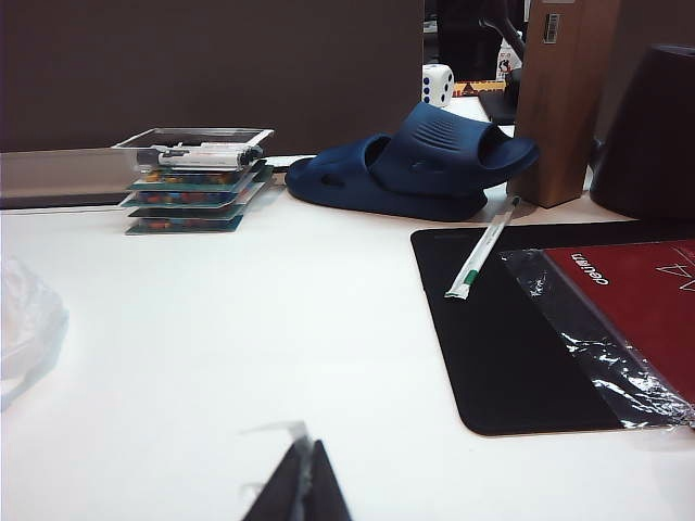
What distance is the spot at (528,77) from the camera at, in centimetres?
roughly 56.9 cm
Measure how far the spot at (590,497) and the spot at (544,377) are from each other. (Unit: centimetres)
roughly 8.9 cm
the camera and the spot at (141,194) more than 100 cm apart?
no
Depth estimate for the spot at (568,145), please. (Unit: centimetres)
roughly 57.3 cm
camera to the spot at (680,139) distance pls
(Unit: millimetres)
roughly 509 mm
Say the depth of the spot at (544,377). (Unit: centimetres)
roughly 33.3 cm
